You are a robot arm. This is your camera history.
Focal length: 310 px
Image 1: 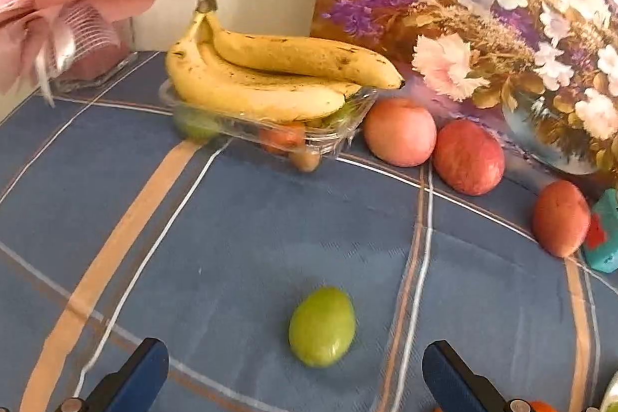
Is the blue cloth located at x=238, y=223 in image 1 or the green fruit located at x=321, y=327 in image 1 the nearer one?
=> green fruit
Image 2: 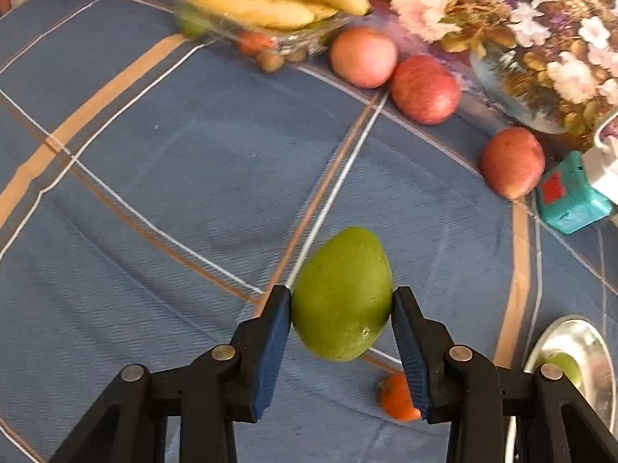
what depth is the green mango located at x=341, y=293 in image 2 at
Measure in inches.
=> 4.0
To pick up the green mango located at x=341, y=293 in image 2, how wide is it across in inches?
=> 1.4
